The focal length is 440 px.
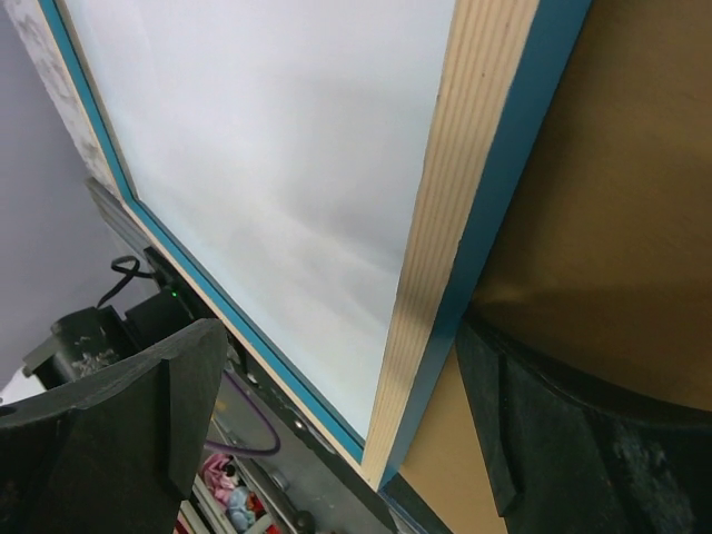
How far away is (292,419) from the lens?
0.416 meters

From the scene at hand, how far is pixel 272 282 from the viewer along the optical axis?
0.867ft

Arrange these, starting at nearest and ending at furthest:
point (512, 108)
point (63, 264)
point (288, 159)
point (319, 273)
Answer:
point (512, 108) → point (288, 159) → point (319, 273) → point (63, 264)

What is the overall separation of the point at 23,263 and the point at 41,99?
230 millimetres

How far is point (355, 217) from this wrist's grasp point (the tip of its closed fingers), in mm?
43

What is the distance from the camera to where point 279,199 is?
203 millimetres

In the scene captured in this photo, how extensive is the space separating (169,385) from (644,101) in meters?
0.117

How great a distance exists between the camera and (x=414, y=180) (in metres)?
0.133

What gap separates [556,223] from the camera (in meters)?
0.105

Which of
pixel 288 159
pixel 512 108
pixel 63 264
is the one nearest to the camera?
pixel 512 108

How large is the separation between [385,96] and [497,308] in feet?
0.233

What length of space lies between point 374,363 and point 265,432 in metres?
0.406

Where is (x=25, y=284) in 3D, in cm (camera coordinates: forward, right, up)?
(62.4, -48.3, -2.1)

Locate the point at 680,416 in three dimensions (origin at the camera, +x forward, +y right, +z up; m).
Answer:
(0.064, 0.048, -0.022)

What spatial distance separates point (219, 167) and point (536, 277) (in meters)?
0.174

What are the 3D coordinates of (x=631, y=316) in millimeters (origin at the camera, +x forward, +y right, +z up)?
(101, 64, -11)

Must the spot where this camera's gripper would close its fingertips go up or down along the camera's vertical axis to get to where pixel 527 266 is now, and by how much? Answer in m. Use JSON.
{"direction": "up", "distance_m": 0.020}

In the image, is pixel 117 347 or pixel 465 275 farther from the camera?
pixel 117 347

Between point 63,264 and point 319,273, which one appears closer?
point 319,273

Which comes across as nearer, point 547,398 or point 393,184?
point 547,398

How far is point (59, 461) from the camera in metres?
0.067

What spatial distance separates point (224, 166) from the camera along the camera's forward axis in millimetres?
225

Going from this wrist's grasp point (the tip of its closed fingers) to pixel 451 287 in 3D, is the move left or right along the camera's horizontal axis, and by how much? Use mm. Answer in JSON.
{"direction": "right", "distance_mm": 31}

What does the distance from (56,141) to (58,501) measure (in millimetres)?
646

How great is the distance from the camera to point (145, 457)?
94mm

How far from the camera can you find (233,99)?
7.41 inches

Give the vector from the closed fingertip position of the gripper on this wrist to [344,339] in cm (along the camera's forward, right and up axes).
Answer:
(8.1, -0.2, -1.7)
